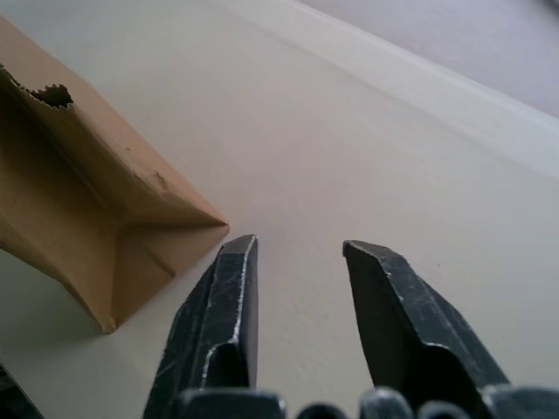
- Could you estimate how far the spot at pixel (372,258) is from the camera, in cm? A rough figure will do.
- 8 cm
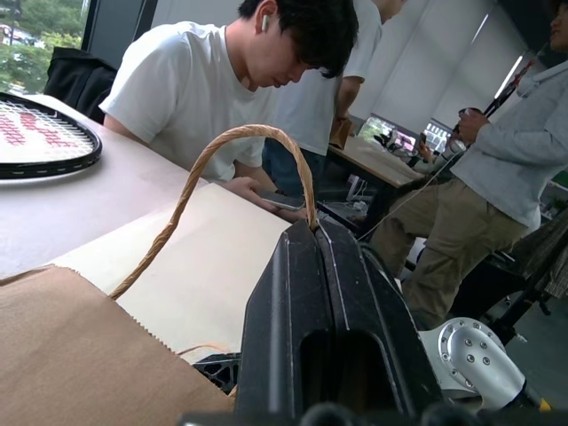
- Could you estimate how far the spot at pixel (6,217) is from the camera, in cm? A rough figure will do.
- 36 cm
